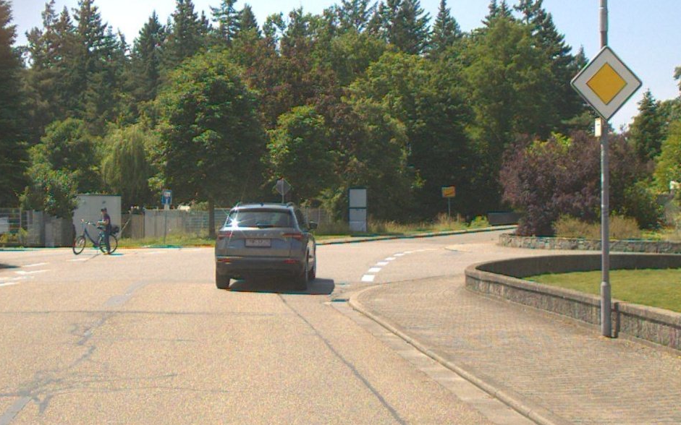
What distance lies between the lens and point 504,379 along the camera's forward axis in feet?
34.7

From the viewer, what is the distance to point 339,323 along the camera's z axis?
16.2m

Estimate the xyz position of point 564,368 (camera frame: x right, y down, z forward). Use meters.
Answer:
(2.06, 1.39, 11.15)

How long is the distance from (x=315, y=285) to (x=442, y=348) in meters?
10.6

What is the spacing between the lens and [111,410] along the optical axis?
8924mm

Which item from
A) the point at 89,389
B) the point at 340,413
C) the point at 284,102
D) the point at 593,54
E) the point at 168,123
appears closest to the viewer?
the point at 340,413

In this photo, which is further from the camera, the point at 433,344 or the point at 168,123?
the point at 168,123

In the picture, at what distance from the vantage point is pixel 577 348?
12.8 metres

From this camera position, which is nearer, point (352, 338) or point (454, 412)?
point (454, 412)

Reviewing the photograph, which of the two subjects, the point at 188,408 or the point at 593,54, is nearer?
the point at 188,408

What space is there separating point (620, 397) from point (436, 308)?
8145mm

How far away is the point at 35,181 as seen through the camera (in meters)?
56.4

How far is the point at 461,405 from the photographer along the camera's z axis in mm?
9421

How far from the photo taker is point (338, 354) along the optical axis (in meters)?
12.6

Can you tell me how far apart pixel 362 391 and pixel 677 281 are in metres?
14.4

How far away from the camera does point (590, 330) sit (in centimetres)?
1428

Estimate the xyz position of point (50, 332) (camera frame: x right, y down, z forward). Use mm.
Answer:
(-3624, 1428, 14356)

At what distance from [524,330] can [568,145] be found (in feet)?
140

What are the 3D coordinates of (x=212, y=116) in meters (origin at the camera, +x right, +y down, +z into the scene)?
(-6.60, -4.70, 59.89)

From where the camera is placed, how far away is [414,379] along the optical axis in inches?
429

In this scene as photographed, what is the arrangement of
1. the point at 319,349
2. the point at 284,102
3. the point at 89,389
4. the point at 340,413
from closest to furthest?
1. the point at 340,413
2. the point at 89,389
3. the point at 319,349
4. the point at 284,102

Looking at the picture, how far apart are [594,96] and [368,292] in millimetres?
8573

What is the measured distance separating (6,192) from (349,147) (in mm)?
21443
